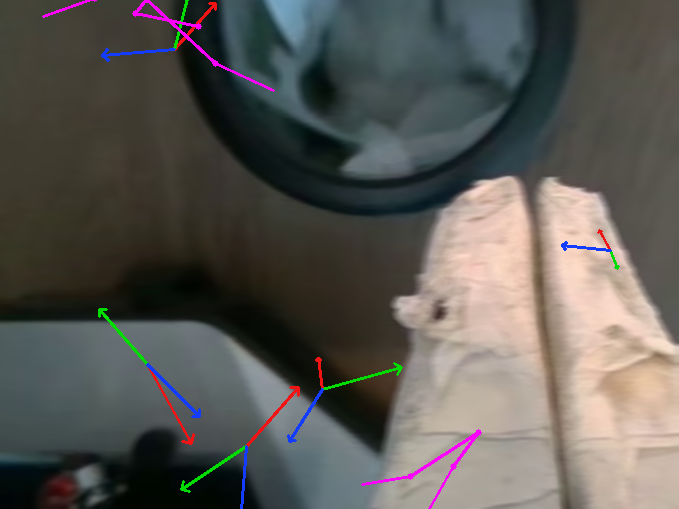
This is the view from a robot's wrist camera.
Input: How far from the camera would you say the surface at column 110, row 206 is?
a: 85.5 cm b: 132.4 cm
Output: a: 85.5 cm
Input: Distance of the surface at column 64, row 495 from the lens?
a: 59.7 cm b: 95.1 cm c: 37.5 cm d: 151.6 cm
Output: a: 59.7 cm
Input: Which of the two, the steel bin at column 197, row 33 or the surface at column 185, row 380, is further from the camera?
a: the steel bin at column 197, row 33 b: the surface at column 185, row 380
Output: b: the surface at column 185, row 380
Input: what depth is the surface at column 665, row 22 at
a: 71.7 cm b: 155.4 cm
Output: a: 71.7 cm
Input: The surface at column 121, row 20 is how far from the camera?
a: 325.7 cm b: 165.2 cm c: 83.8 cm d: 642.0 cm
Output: c: 83.8 cm
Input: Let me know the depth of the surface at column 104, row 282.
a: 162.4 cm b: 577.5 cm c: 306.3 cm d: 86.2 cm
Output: d: 86.2 cm
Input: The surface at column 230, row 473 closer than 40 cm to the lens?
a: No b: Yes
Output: a: No
